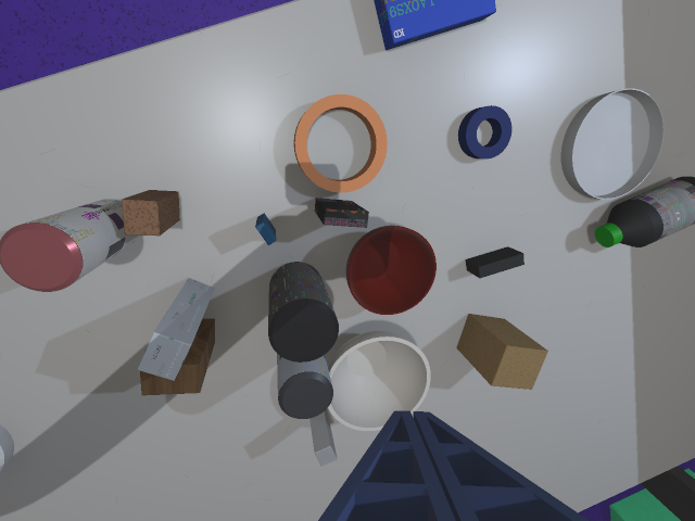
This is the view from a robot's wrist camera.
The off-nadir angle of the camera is 21°.
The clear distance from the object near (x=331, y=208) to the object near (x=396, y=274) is 17 mm.
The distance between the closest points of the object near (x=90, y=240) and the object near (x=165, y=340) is 68 mm.
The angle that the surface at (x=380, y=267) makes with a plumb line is 90°.
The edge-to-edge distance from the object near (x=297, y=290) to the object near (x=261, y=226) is 41 mm.
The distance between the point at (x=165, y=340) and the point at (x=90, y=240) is 98 mm.
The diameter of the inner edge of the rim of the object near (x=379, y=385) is 123 mm.
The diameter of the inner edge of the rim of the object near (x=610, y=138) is 131 mm.
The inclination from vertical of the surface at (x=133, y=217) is 90°.
